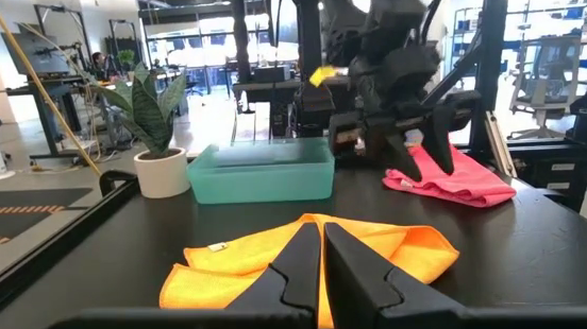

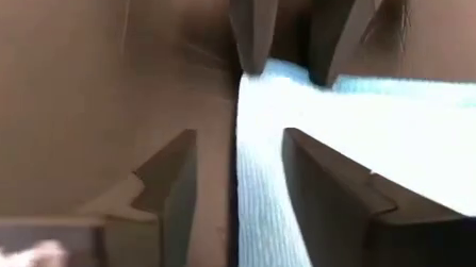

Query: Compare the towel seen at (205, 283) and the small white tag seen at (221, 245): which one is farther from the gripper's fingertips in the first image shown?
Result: the small white tag
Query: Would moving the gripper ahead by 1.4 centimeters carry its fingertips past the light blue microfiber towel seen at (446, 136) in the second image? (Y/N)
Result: N
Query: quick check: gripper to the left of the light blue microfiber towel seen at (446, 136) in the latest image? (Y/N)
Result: Y
